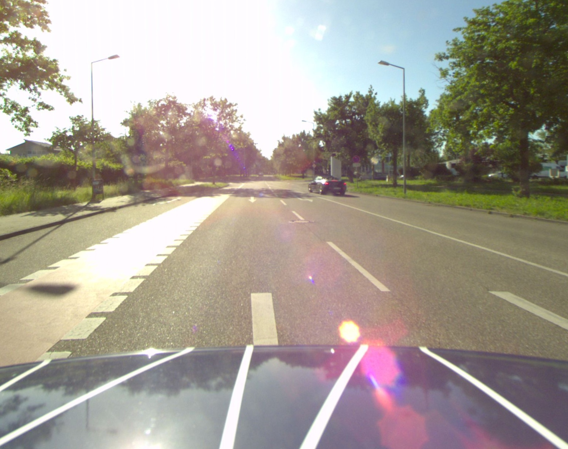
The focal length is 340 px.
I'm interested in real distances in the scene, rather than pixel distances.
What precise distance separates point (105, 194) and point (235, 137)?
64.7ft

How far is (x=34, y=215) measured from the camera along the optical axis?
13028mm

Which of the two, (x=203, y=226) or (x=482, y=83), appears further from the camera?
(x=482, y=83)

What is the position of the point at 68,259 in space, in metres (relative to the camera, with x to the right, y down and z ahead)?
(-4.55, 0.73, 6.86)

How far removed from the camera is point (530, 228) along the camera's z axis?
11511 millimetres

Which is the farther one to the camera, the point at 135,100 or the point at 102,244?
the point at 135,100

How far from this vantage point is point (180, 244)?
8.14 metres

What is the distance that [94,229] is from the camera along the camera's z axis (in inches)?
409

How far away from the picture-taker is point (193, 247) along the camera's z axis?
7.77 meters

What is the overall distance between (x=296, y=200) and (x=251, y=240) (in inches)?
452

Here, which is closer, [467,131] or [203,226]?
[203,226]

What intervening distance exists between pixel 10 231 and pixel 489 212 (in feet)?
56.6

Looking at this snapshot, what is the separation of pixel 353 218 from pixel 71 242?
9094 mm

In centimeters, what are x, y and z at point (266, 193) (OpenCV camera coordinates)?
(-146, -238, 2563)

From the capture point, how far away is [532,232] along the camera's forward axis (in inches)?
420

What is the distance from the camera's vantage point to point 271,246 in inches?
308

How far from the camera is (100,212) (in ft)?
47.4

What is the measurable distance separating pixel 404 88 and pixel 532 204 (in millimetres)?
10234

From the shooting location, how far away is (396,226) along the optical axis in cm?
1085

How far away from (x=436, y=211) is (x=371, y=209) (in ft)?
8.89

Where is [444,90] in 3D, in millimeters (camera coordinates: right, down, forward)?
(8853, -7530, 18989)

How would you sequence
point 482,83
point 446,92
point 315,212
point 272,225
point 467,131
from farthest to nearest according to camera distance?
point 446,92 → point 467,131 → point 482,83 → point 315,212 → point 272,225

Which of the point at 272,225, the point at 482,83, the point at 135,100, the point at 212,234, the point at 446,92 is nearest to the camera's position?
the point at 212,234
